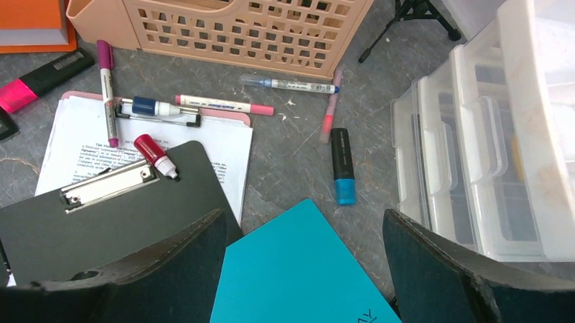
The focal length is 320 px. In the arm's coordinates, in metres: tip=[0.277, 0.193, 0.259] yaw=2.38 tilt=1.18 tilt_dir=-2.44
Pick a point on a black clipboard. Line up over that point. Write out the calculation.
Black clipboard: at (72, 229)
Where the gripper would land: (255, 248)
Gap right in the picture ≈ -0.192 m
Gap up in the picture ≈ 0.017 m
Picture right, in the arm's axes = (cos(yaw), sin(yaw)) = (cos(2.38), sin(2.38)) = (-0.724, 0.690)
Picture up, in the arm's axes = (-sin(yaw), cos(yaw)) = (-0.690, -0.724)
Move = gap right × picture right + gap up × picture up = -0.192 × (-0.724, 0.690) + 0.017 × (-0.690, -0.724) = (0.127, -0.145) m
Target = tip + move = (0.277, 0.193) + (0.127, -0.145) = (0.404, 0.048) m
Distance to move = √(0.127² + (-0.145)²) = 0.193 m
Lined up before the move (within 0.02 m)? 0.193 ≥ 0.02, so no
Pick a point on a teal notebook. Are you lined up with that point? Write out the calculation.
Teal notebook: at (301, 305)
Where the gripper would land: (255, 248)
Gap right in the picture ≈ 0.052 m
Gap up in the picture ≈ -0.061 m
Picture right, in the arm's axes = (cos(yaw), sin(yaw)) = (cos(2.38), sin(2.38)) = (-0.724, 0.690)
Picture up, in the arm's axes = (-sin(yaw), cos(yaw)) = (-0.690, -0.724)
Move = gap right × picture right + gap up × picture up = 0.052 × (-0.724, 0.690) + (-0.061) × (-0.690, -0.724) = (0.004, 0.080) m
Target = tip + move = (0.277, 0.193) + (0.004, 0.080) = (0.281, 0.273) m
Distance to move = √(0.004² + 0.080²) = 0.080 m
Lined up (within 0.02 m)? 0.080 ≥ 0.02, so no
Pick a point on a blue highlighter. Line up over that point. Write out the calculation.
Blue highlighter: at (341, 148)
Where the gripper would land: (255, 248)
Gap right in the picture ≈ 0.108 m
Gap up in the picture ≈ 0.132 m
Picture right, in the arm's axes = (cos(yaw), sin(yaw)) = (cos(2.38), sin(2.38)) = (-0.724, 0.690)
Picture up, in the arm's axes = (-sin(yaw), cos(yaw)) = (-0.690, -0.724)
Move = gap right × picture right + gap up × picture up = 0.108 × (-0.724, 0.690) + 0.132 × (-0.690, -0.724) = (-0.169, -0.021) m
Target = tip + move = (0.277, 0.193) + (-0.169, -0.021) = (0.108, 0.172) m
Distance to move = √((-0.169)² + (-0.021)²) = 0.170 m
Lined up before the move (within 0.02 m)? 0.170 ≥ 0.02, so no
